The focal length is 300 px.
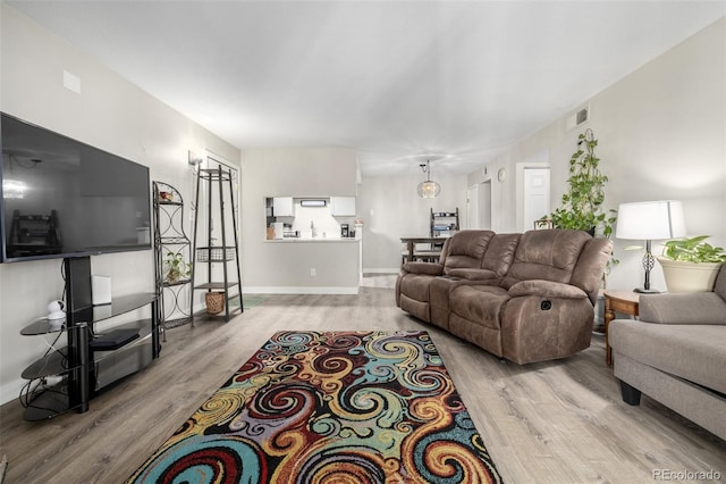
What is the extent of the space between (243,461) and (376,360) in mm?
1234

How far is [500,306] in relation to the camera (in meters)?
2.28

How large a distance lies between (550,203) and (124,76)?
5006mm

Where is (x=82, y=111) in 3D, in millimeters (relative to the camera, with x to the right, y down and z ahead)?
(-2186, -1011, 2342)

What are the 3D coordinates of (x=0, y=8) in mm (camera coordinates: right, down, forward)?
(-2205, -1418, 1830)

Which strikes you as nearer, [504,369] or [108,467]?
[108,467]

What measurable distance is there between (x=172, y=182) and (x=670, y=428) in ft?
14.6

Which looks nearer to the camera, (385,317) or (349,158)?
(385,317)

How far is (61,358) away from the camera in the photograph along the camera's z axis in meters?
1.86

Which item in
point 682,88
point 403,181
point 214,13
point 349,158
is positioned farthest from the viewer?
point 403,181

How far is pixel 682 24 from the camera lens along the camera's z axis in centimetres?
214

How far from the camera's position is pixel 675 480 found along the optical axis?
122 cm

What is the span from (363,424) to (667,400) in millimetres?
1541

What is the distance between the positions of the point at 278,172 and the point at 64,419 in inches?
162

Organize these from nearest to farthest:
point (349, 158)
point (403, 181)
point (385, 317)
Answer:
point (385, 317), point (349, 158), point (403, 181)

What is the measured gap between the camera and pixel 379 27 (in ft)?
6.95

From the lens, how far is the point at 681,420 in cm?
159

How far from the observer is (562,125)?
12.7 feet

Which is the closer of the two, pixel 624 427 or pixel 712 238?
pixel 624 427

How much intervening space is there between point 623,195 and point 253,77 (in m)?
3.71

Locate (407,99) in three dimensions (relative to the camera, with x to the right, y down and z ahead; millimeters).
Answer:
(485, -1540, 3254)

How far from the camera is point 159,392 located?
1962 mm

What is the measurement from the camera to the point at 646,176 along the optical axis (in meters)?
2.70
